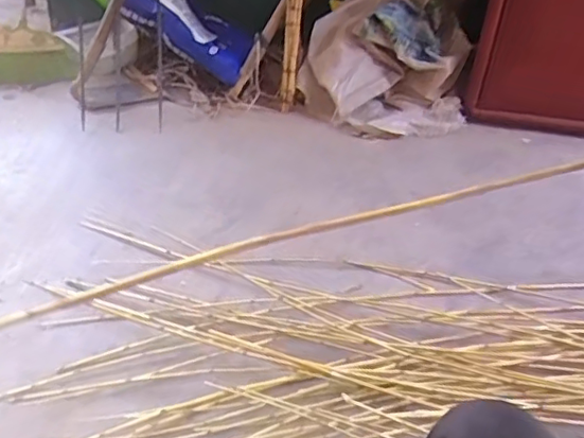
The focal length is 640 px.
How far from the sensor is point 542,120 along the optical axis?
5.971ft

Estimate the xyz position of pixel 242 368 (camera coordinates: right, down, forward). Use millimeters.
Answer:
(-86, 259, 1104)

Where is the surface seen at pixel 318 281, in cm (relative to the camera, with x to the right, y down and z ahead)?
(5.7, 13.5, 137.0)

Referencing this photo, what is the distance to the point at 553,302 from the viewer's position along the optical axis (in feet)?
4.277

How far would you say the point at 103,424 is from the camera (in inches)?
40.90

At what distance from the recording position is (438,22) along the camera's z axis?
182.0 centimetres

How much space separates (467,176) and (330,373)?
2.806 feet

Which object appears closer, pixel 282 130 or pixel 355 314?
pixel 355 314

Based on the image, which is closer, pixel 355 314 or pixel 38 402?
pixel 38 402

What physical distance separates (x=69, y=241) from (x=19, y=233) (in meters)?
0.109

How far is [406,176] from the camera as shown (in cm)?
170.9

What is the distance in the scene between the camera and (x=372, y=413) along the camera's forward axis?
1.057 metres

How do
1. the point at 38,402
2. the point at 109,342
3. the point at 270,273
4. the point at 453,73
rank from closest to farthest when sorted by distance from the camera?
the point at 38,402 < the point at 109,342 < the point at 270,273 < the point at 453,73

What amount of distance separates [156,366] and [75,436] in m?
0.171

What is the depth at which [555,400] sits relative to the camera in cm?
107.8

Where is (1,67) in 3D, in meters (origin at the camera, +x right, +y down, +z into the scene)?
(-0.877, -0.458, 1.960)

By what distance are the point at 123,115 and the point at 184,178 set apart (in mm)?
309

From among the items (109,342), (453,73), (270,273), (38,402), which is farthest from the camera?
(453,73)

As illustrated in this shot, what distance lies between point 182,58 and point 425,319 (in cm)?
117.7

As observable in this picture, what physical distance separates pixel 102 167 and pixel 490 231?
0.966 meters

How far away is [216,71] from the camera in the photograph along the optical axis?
197.3 cm

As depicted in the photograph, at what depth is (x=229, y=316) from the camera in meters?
1.208

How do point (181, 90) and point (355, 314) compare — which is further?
point (181, 90)
